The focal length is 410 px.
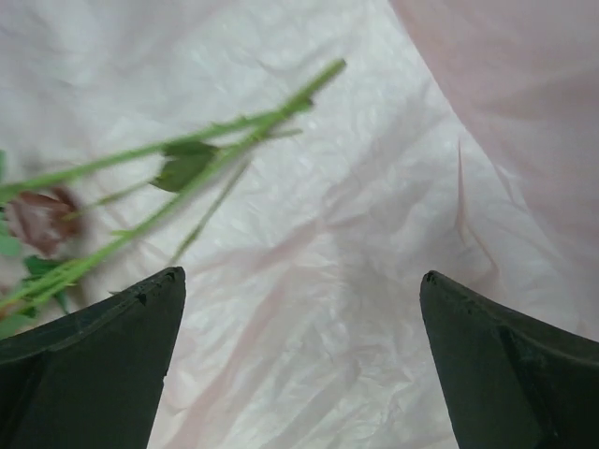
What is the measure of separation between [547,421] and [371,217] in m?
0.173

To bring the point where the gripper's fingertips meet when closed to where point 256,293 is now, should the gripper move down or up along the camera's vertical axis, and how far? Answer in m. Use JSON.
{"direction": "down", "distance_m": 0.027}

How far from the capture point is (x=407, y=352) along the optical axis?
0.834 ft

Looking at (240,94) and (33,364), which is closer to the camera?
(33,364)

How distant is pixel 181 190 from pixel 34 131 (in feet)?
0.431

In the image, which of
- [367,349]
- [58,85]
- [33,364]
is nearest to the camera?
[33,364]

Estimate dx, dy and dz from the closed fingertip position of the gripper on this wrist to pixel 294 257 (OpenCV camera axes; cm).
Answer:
(-0.4, 0.2, 11.0)

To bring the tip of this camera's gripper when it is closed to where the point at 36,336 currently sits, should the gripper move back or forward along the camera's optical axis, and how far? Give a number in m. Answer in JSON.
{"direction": "back", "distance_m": 0.065}

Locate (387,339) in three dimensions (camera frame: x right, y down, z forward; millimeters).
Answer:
(56, 73, 257)

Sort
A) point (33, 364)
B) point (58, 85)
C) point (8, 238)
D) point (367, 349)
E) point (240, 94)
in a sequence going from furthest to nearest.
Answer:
1. point (8, 238)
2. point (58, 85)
3. point (367, 349)
4. point (240, 94)
5. point (33, 364)

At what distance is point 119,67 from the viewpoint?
0.264 m

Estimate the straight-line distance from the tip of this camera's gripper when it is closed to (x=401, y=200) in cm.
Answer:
10.5

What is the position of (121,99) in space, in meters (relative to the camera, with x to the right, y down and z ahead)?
(-0.118, -0.083, 0.270)

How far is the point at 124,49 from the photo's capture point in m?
0.260

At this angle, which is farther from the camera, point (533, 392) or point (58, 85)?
point (58, 85)

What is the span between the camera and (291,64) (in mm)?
229

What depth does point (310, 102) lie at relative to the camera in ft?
0.759

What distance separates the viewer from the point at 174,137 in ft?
0.869

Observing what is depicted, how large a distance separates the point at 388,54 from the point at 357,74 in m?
0.019

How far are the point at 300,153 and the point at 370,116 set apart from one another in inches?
1.80

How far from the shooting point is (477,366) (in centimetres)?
9.9

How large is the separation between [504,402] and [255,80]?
208 mm

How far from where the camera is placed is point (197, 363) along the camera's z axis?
11.80 inches

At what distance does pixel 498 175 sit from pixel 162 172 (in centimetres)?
20.7

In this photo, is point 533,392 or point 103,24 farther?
point 103,24

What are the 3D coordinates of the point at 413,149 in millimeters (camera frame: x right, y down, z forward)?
(63, -41, 221)

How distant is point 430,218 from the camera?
22.8cm
